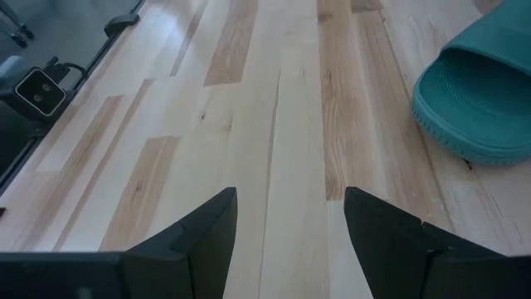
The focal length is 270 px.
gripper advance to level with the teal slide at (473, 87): 12 centimeters.
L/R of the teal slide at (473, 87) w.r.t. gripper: Right.
